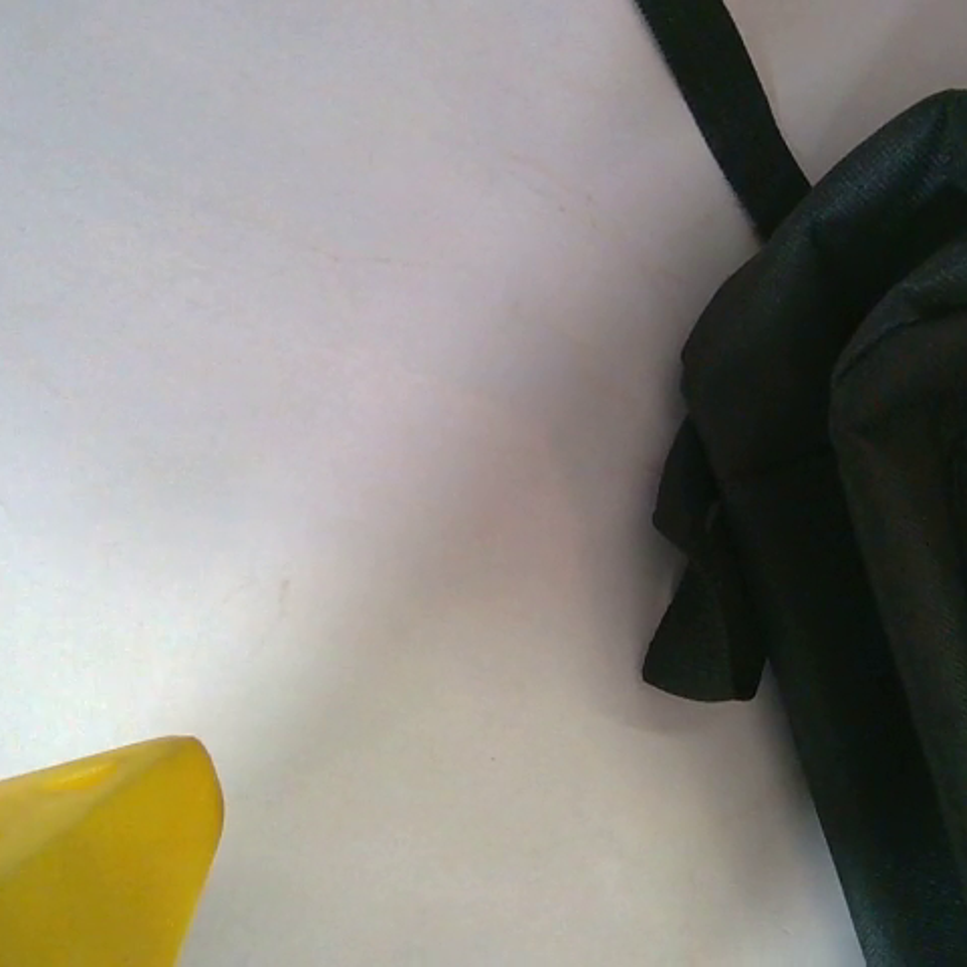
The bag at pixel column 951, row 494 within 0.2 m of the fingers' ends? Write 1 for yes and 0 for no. 1
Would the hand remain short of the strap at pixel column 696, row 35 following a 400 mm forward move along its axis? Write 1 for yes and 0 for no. 0
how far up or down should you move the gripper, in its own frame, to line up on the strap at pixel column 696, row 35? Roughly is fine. Up by 0.09 m.
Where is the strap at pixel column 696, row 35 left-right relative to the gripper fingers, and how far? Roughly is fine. Right by 0.02 m.
